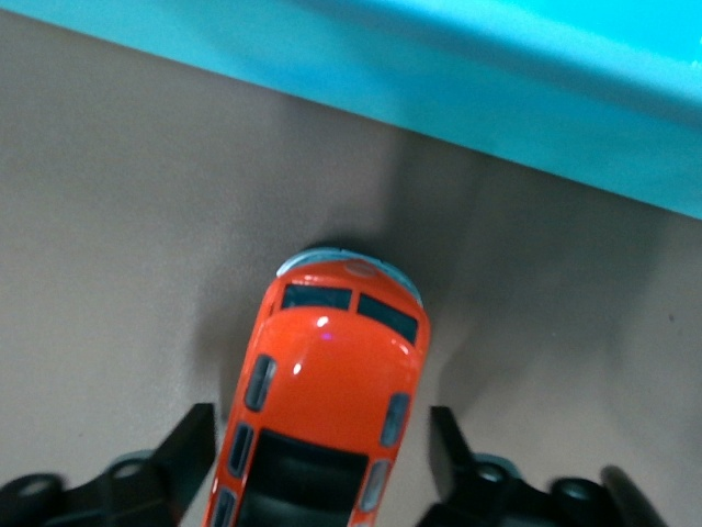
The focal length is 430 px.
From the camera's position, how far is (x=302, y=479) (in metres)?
0.104

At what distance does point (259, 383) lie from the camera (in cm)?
10.6

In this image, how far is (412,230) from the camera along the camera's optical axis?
0.148 m

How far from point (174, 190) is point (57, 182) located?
42 mm

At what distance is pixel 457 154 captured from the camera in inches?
5.70

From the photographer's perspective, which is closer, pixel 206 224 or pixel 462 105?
pixel 462 105

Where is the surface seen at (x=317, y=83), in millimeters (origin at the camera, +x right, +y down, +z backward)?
(-10, -49, -115)

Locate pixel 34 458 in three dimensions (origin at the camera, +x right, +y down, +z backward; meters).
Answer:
(-0.122, 0.074, -0.161)

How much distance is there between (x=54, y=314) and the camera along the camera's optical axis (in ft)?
0.505

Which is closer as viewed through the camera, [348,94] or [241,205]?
[348,94]

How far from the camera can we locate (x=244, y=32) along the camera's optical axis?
0.093 metres

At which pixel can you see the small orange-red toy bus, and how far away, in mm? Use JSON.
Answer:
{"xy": [325, 415], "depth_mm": 104}

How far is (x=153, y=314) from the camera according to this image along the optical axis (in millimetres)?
154

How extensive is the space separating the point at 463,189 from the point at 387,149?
2.9 centimetres

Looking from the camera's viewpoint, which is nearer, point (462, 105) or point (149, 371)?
point (462, 105)

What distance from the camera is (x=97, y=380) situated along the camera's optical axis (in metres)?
0.157

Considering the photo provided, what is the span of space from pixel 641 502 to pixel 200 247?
14.6cm

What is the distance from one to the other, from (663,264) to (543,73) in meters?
0.116
